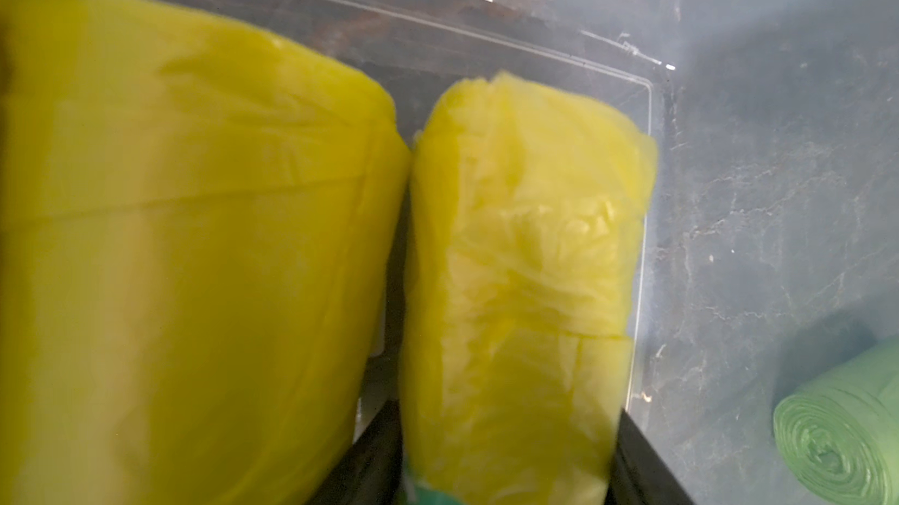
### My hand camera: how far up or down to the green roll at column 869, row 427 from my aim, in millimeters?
down: 69

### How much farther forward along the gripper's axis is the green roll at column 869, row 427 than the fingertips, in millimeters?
47

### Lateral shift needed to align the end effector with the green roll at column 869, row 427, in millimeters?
right: 175

